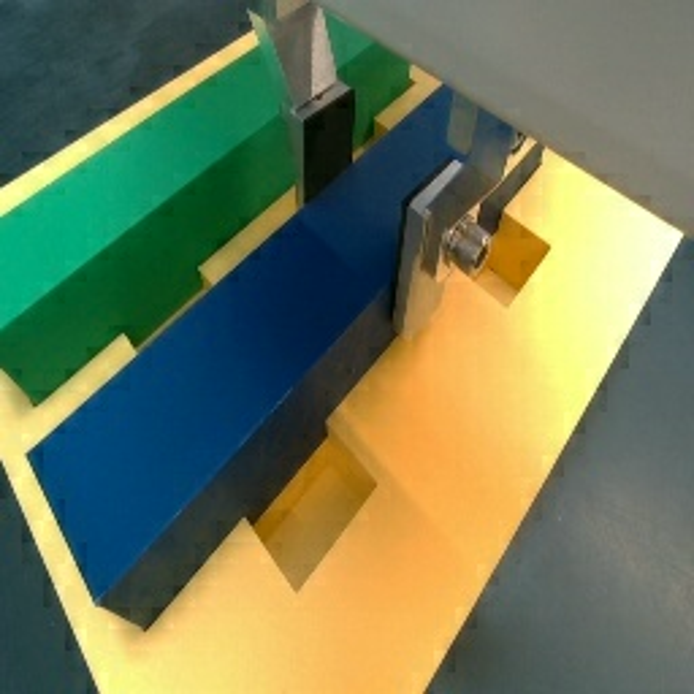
What distance separates the yellow board at (516,492) from the camera? I need it in centimetres.
=> approx. 12.4 cm
Camera-to-green bar at (136,231) range? I need it in centimetres.
=> approx. 14.2 cm
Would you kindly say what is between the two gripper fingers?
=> A blue bar is between the gripper fingers.
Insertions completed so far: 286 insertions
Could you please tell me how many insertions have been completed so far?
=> So far, 286 insertions have been completed.
Camera distance of the surface at (329,332)? I need it in centimetres.
=> approx. 11.2 cm
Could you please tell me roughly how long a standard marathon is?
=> About 42.2 kilometres.
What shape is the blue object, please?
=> It is a long rectangular block.
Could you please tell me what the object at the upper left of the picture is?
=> It is a green bar sitting in a yellow holder.
